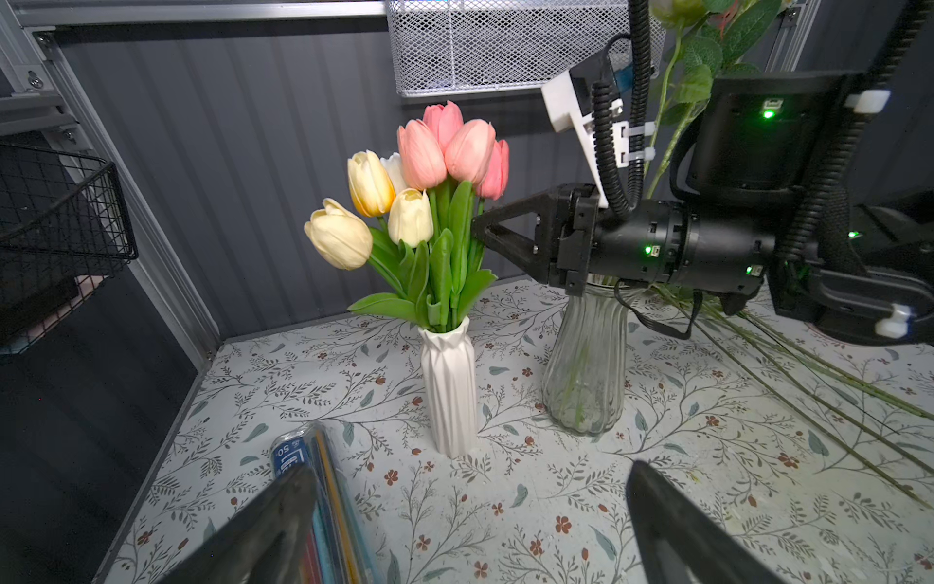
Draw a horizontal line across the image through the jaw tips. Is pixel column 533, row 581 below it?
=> yes
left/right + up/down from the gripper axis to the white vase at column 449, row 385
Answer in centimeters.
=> 1.8 cm to the left / 14.2 cm down
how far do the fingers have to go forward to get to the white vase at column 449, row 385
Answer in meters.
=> 0.195 m
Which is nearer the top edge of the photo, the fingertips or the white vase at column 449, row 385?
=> the white vase at column 449, row 385
